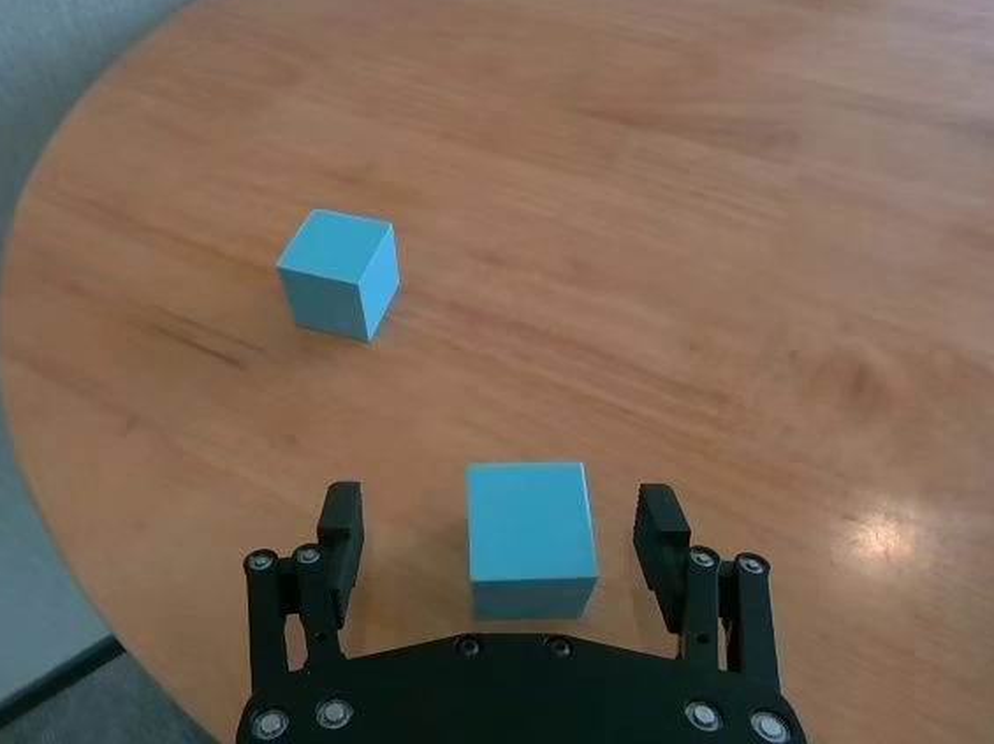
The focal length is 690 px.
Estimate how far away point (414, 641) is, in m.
0.178
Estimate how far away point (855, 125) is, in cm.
31.6
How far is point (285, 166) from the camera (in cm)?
31.0
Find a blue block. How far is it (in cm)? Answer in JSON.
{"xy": [530, 539], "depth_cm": 16.1}
